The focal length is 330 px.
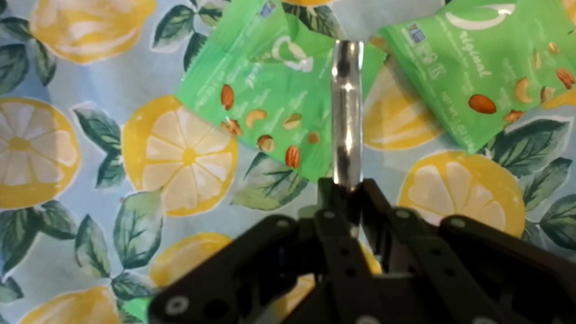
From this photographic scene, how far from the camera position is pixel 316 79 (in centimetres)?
18.5

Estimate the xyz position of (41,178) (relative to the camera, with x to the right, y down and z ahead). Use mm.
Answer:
(-166, 11, 221)

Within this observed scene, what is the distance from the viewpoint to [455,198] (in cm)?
19.9

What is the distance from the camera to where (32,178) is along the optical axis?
0.221m

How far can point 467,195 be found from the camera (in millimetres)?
198

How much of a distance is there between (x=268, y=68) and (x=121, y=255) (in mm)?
160

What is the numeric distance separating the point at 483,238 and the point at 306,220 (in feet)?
0.203

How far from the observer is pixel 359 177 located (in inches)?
6.33

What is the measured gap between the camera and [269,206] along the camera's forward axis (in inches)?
8.38

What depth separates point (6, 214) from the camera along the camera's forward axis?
8.67 inches

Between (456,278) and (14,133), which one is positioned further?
(14,133)

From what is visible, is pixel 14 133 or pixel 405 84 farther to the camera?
pixel 14 133

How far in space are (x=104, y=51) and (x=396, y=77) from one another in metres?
0.180

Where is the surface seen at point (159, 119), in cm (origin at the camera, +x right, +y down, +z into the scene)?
(-8.3, -2.8, 21.1)

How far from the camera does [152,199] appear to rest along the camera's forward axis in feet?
0.709

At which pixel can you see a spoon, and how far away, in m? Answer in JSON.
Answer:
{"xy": [347, 115], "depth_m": 0.156}

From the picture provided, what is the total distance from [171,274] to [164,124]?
0.100 m

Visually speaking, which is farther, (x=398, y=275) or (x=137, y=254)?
(x=137, y=254)
